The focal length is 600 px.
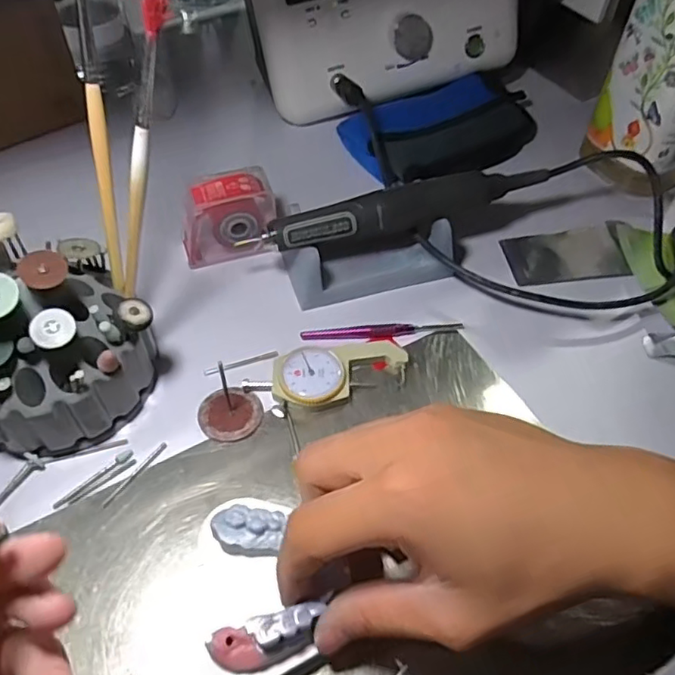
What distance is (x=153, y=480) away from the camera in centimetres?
30.8

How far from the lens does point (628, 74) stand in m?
0.411

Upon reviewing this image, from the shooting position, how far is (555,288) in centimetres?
40.4

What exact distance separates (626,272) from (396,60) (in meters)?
0.247

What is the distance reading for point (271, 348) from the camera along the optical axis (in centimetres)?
36.1

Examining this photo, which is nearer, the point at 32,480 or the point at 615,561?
the point at 615,561

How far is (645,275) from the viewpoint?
396 mm

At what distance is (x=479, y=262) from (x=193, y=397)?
21.1 centimetres

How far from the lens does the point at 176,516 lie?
29.6cm

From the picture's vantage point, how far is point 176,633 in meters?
0.261

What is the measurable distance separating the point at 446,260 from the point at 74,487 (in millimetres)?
251

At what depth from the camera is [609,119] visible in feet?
1.437

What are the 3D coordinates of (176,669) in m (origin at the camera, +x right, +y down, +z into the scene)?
(-0.068, 0.141, 0.253)

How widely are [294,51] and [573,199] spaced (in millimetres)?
242

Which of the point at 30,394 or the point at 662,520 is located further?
the point at 30,394

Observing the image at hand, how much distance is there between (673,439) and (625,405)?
0.033m

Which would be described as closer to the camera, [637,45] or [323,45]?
[637,45]

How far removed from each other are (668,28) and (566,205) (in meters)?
0.126

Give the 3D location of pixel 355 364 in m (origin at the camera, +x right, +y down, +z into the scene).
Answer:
(0.010, 0.016, 0.351)

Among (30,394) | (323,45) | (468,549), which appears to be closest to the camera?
(468,549)

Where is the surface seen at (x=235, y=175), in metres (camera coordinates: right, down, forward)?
(-0.065, -0.104, 0.383)

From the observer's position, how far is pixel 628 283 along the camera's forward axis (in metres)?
0.398

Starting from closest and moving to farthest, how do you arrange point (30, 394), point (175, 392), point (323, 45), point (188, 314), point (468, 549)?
point (468, 549), point (30, 394), point (175, 392), point (188, 314), point (323, 45)
